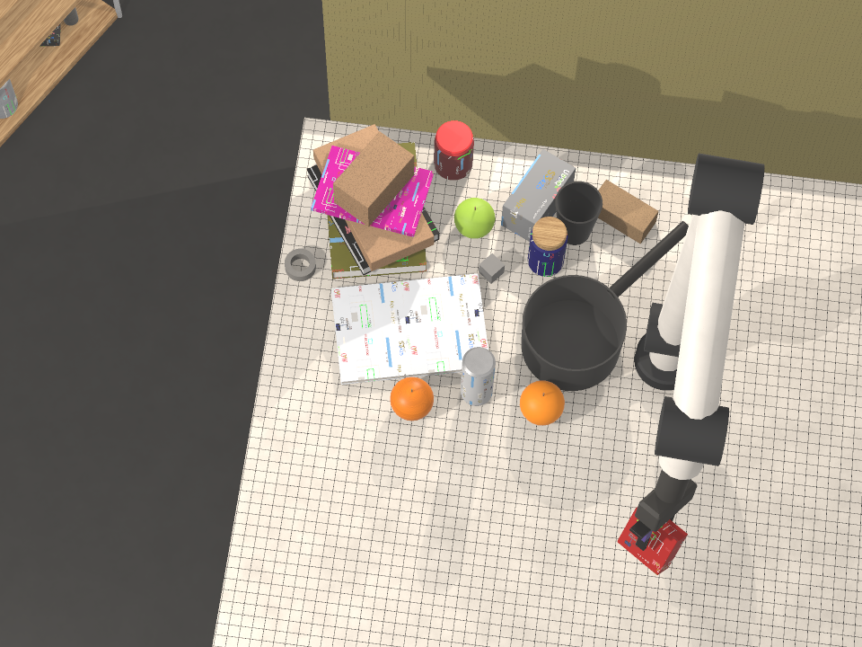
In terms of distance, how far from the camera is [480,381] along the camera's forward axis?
3378 mm

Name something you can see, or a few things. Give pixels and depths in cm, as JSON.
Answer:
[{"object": "book", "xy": [407, 327], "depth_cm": 352.3}, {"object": "jar", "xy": [547, 246], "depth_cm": 347.0}]

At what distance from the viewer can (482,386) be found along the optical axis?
11.161ft

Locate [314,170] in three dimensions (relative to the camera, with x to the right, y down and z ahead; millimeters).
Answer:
(-197, -259, 3591)

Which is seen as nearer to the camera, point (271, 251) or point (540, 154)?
point (540, 154)

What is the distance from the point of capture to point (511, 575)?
3.37 m

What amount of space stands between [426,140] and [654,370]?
22.77 inches

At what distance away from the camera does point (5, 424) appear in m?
4.20

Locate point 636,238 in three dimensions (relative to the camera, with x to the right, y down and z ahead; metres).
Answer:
(0.348, -0.144, 3.594)

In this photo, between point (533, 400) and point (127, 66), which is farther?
point (127, 66)

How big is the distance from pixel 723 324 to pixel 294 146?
6.110 feet

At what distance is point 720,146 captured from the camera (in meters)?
4.13

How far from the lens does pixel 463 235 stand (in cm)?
360.4

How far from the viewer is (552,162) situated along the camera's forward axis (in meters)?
3.58

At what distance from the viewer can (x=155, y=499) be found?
414.3 centimetres

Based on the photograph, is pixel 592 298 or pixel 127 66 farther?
pixel 127 66

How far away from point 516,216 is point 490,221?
47 millimetres

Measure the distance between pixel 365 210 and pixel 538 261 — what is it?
30.5 centimetres
